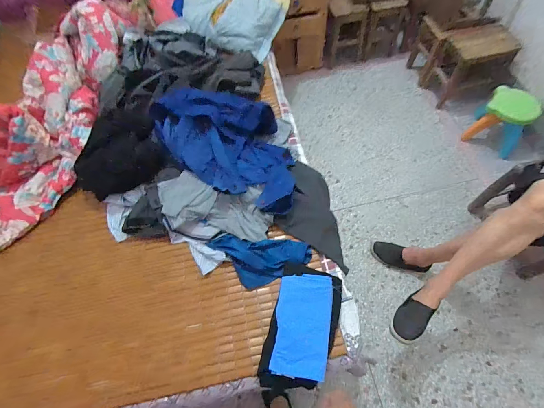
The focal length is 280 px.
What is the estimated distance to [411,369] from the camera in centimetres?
105.6

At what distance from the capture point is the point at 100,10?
1.079 meters

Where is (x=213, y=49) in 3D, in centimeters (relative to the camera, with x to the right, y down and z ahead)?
(-26.9, -71.1, 133.4)

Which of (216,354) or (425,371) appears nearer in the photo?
(216,354)

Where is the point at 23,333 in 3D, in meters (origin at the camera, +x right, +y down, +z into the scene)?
(-0.741, 0.391, 0.846)

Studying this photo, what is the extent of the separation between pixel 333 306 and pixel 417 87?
5.518 ft

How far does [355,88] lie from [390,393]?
1748 millimetres

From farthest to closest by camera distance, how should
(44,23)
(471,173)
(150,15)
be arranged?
(44,23), (471,173), (150,15)

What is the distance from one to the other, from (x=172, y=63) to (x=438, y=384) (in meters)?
1.569

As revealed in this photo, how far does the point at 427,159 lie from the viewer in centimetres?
154.4

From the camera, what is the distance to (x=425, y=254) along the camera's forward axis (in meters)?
1.169

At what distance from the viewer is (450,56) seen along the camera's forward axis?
1596 mm

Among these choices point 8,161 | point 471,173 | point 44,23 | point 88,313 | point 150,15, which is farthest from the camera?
point 44,23

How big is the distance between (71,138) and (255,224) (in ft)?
2.390

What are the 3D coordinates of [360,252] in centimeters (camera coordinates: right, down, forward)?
(42.1, 23.2, 130.4)

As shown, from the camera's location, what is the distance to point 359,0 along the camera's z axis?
1762 mm

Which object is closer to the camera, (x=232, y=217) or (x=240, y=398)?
(x=232, y=217)

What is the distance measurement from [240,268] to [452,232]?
110.1 cm

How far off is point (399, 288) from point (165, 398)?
39.05 inches

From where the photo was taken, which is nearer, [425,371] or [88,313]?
[88,313]

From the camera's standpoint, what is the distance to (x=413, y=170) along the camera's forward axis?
5.006 feet

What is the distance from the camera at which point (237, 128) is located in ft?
3.306

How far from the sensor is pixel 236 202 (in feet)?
2.939
